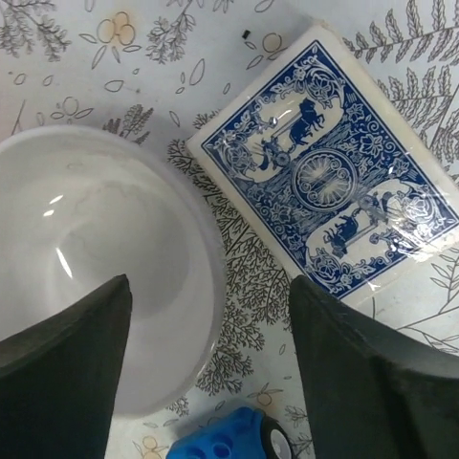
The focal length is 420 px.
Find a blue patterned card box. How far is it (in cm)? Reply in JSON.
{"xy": [333, 179], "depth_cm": 14.9}
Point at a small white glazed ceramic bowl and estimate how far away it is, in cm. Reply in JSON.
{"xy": [79, 212], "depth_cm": 19.1}
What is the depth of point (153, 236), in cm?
19.2
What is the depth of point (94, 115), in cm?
18.7
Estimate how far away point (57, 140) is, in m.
0.145
